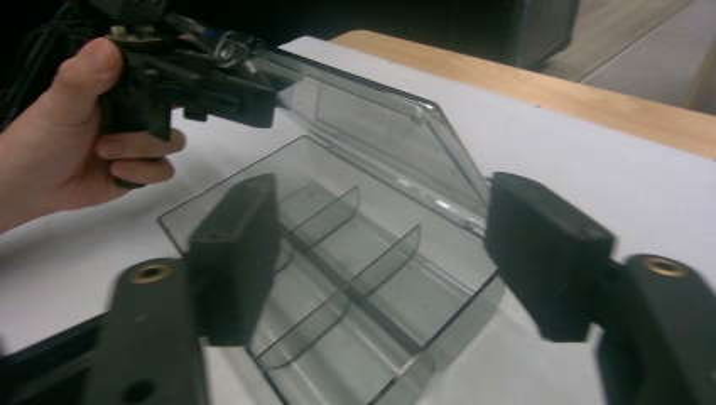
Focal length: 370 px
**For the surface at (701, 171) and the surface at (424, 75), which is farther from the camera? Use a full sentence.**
Of the surface at (701, 171) and the surface at (424, 75), the more remote from the camera is the surface at (424, 75).

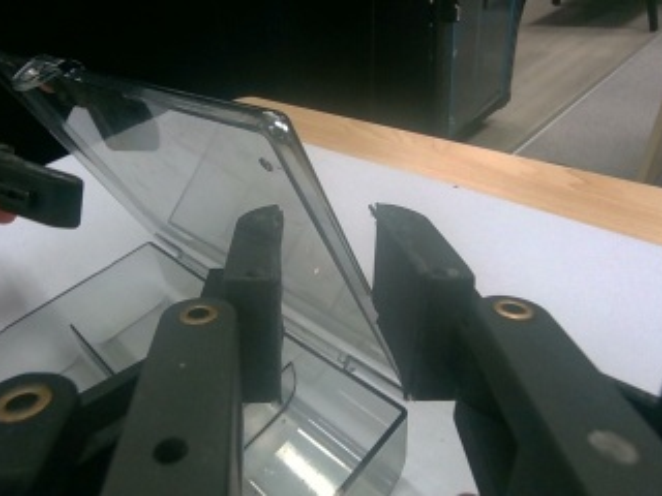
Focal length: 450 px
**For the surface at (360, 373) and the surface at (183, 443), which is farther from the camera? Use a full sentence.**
Of the surface at (360, 373) and the surface at (183, 443), the more remote from the camera is the surface at (360, 373).

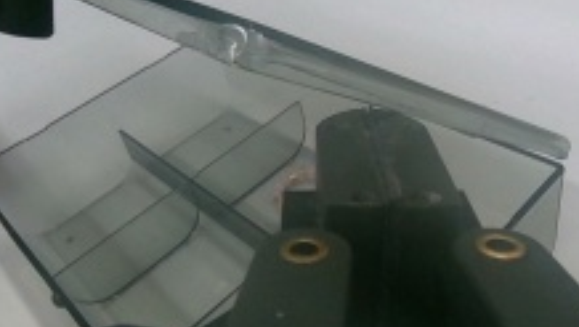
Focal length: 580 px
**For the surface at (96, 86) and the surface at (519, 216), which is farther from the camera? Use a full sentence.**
Of the surface at (96, 86) and the surface at (519, 216), the more remote from the camera is the surface at (96, 86).

